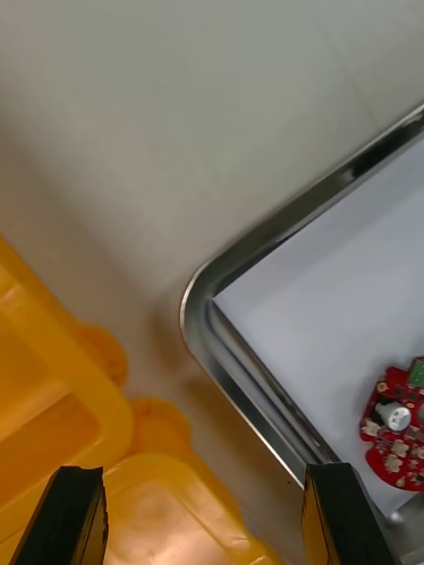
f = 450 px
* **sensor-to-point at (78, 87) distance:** 22.5 cm
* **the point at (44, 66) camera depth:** 22.0 cm
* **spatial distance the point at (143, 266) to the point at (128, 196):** 4.0 cm
